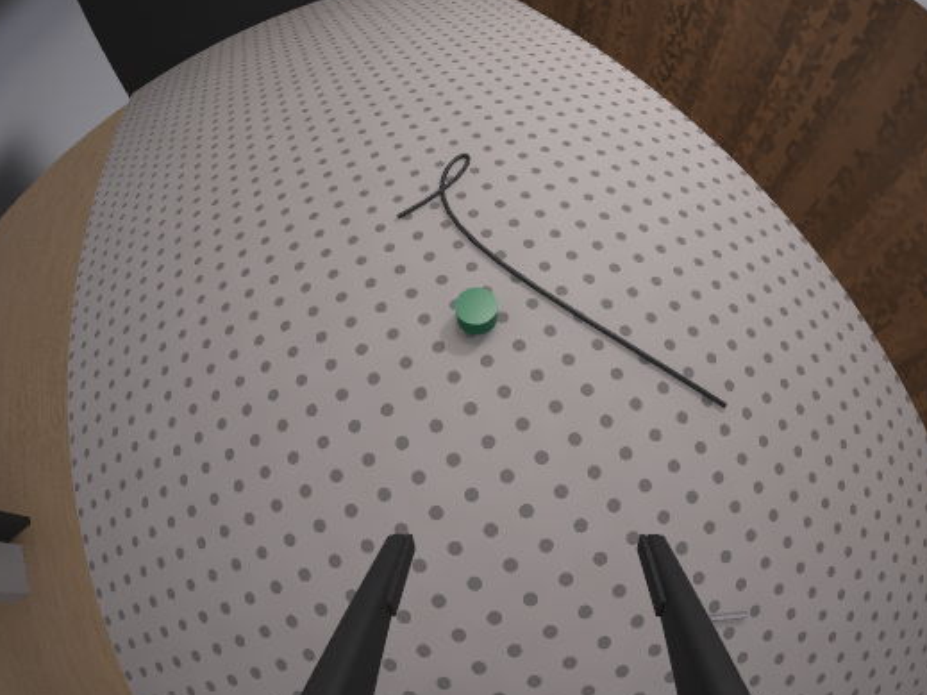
forward gap from the jaw tips along the tool axis to the hex key (millimetres):
97
forward gap from the jaw tips along the tool axis to the cylinder (millimetres):
252
forward gap from the jaw tips along the tool axis to the spot at pixel (x=681, y=470) (millimetres):
187
forward gap from the jaw tips along the tool axis to the spot at pixel (x=533, y=177) (millimetres):
398
Aim at the hex key image vertical direction:
down
the cylinder side relative to gripper (left/right):
left
TCP correction for the spot at pixel (x=533, y=177) (millimetres; use signs: + is left and down):
[-8, -146]
required lateral move for the hex key:
right
